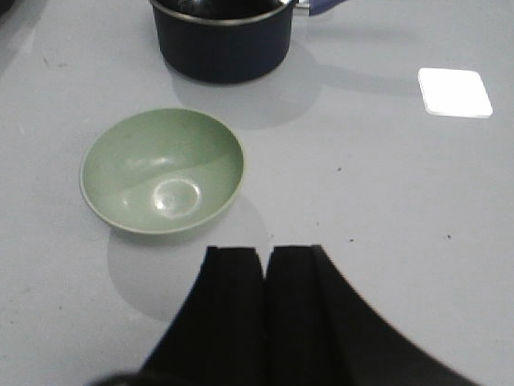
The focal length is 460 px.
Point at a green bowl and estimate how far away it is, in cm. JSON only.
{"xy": [162, 172], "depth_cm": 45.6}
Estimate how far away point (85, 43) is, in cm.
57.5
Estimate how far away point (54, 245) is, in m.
0.397
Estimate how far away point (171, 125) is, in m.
0.448
